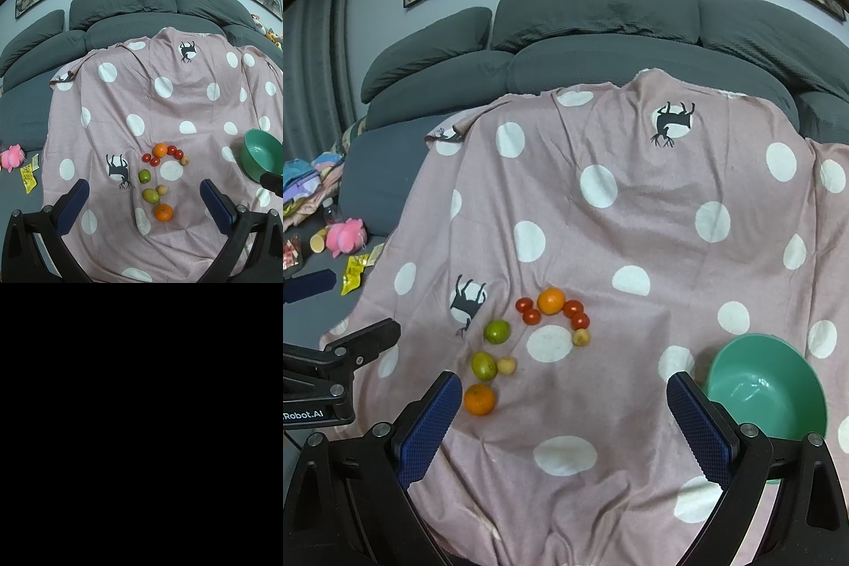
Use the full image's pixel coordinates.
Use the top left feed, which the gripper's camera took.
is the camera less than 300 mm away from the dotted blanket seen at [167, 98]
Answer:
Nope
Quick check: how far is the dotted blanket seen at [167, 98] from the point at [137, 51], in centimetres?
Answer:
19.2 cm
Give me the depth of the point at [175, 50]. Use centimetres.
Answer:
37.3 cm
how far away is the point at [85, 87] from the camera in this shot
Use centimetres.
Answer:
38.8 cm
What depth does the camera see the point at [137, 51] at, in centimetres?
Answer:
37.4 cm
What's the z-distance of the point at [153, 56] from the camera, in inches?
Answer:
14.9 in
